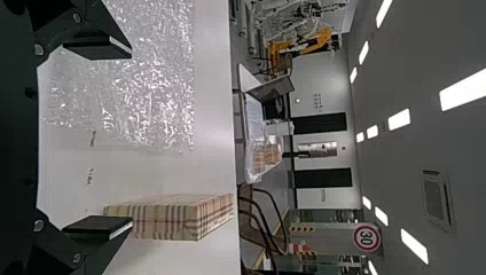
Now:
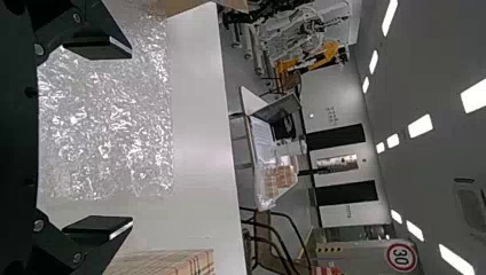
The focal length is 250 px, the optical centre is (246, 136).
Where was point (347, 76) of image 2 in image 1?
[337, 64]
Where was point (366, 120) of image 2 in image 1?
[349, 110]
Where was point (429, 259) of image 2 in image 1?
[390, 241]
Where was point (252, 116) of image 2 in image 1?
[247, 93]
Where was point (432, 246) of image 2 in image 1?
[395, 231]
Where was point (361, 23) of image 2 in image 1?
[356, 12]
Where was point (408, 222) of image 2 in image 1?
[376, 208]
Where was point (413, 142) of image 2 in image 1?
[391, 134]
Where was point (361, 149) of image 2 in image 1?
[342, 137]
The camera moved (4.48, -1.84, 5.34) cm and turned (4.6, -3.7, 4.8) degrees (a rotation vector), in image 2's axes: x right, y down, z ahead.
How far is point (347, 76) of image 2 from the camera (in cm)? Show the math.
Same point in image 1: (337, 64)
Lens distortion: small
Corrected for the turn = (337, 64) rotated by (-4.6, 3.7, -4.8) degrees = (348, 76)
Parallax in x = 348 - 347 = 1 px, too small to triangulate
Depth ≈ 910.9 cm
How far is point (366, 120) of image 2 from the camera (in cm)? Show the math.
Same point in image 1: (349, 110)
Lens distortion: small
Corrected for the turn = (349, 110) rotated by (-4.6, 3.7, -4.8) degrees = (366, 120)
Parallax in x = 366 - 366 = 0 px, too small to triangulate
Depth ≈ 899.7 cm
